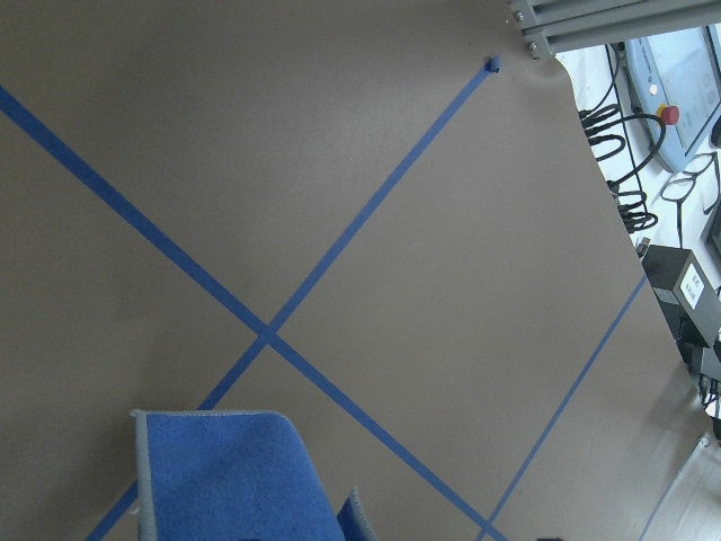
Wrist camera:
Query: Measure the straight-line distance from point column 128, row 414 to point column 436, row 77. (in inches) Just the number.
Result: 14
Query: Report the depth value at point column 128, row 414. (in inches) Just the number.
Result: 14
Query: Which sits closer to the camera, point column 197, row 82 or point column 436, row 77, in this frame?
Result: point column 197, row 82
